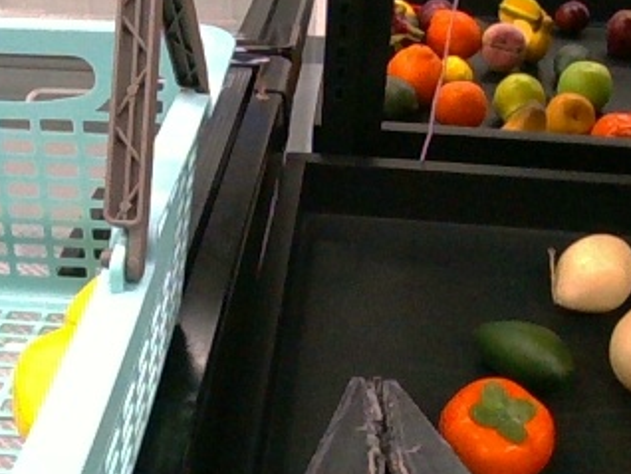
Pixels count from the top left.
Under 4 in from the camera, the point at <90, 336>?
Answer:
no
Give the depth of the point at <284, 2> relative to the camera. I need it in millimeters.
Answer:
approx. 1155 mm
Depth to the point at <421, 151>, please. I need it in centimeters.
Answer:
approx. 101.5 cm
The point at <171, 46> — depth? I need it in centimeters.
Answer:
approx. 33.1 cm
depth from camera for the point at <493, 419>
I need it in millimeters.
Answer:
approx. 597 mm
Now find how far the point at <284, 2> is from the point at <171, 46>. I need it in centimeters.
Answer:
approx. 86.4 cm
